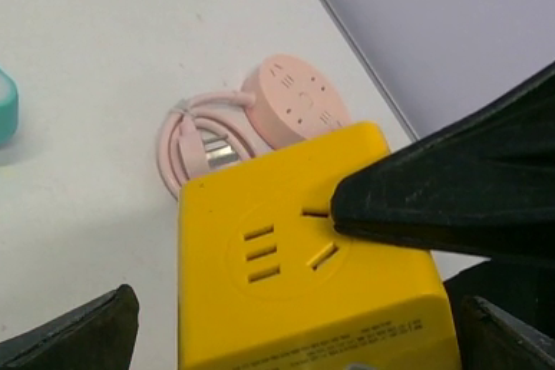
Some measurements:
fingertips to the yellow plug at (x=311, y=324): 1.5 in
